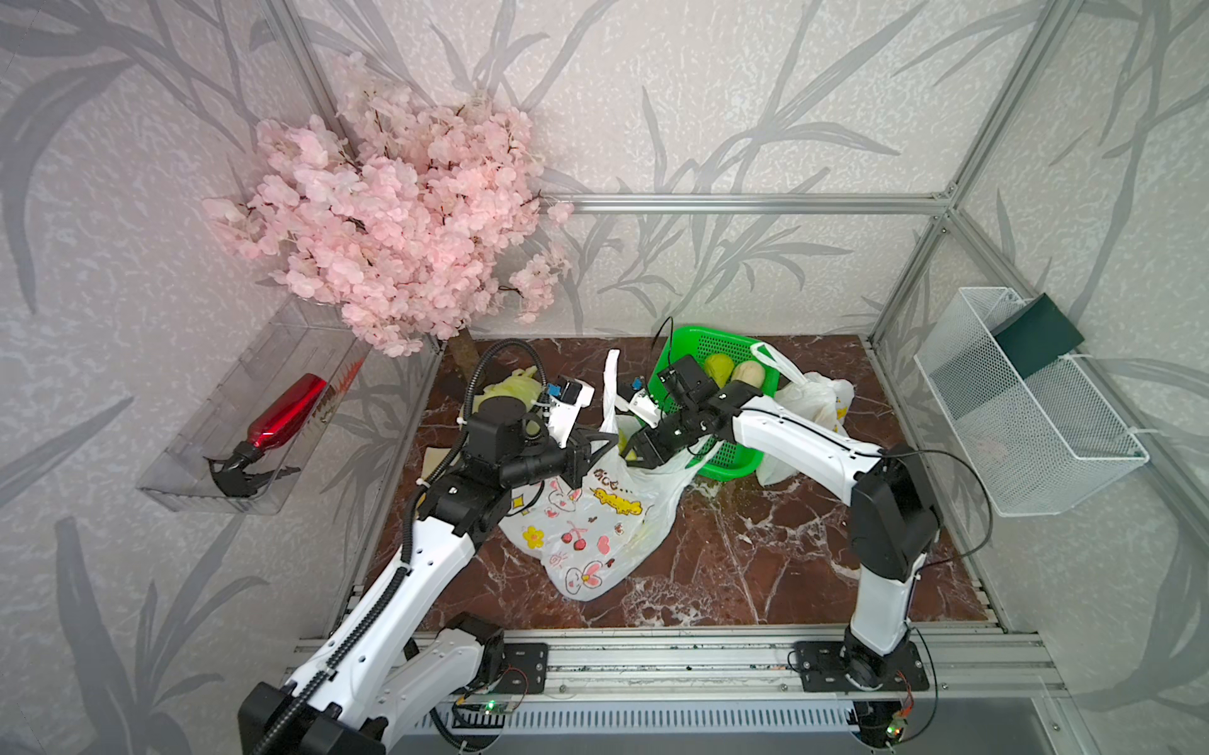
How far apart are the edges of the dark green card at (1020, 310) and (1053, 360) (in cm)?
9.7
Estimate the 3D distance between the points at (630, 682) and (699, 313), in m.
0.84
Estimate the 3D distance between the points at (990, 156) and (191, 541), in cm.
141.7
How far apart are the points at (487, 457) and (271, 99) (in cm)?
68.3
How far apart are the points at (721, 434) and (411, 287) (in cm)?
56.7
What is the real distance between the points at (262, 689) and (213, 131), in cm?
69.1
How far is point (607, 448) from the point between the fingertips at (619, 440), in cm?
2.4
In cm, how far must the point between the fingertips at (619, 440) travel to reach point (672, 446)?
9.9
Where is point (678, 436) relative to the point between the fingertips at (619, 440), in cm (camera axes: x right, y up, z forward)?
9.3, 0.1, 3.6
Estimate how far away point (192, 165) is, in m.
0.60
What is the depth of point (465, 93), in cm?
82.1
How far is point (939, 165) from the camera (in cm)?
92.4
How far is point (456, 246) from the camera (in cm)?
75.2
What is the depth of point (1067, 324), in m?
0.70
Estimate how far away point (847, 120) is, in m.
0.87
